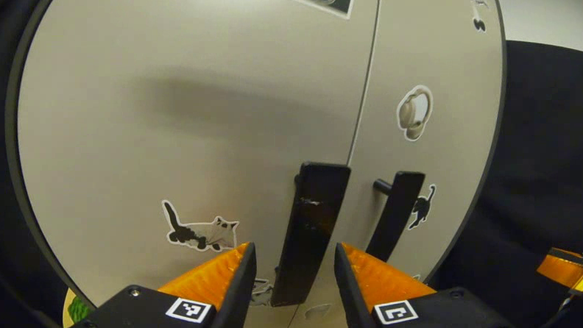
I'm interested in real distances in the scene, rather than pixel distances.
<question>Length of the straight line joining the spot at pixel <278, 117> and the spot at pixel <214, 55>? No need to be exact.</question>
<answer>~57 millimetres</answer>
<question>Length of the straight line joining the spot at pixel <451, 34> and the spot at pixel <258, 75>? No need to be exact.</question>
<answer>~197 millimetres</answer>
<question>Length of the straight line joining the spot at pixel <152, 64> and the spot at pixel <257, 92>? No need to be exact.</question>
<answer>~65 millimetres</answer>
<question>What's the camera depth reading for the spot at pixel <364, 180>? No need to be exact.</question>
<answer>Around 181 millimetres.</answer>
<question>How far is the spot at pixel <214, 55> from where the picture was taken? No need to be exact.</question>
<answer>Its depth is about 113 millimetres.</answer>
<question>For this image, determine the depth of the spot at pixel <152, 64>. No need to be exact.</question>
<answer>It's about 103 millimetres away.</answer>
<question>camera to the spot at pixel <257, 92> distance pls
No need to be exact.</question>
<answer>The camera is 129 millimetres from the spot at pixel <257, 92>.</answer>
